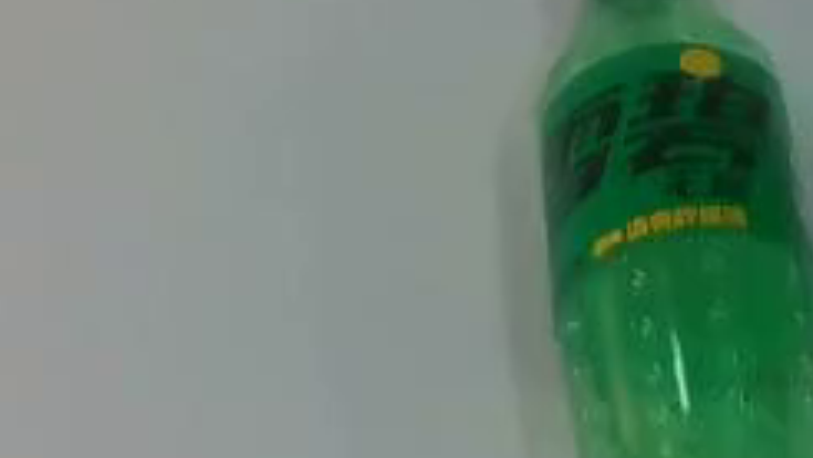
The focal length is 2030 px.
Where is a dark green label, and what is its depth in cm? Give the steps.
Position in the image: (671, 151)
Endpoints: (545, 179), (785, 127)
Span in pixels = √((785 − 545)² + (179 − 127)²) = 246 px
Physical span ≈ 5.7 cm
Depth = focal length × physical span / span in pixels = 2030 × 5.7 / 246 = 47.0 cm
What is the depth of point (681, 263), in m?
0.440
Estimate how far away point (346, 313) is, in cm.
51.0
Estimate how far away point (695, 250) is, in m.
0.442
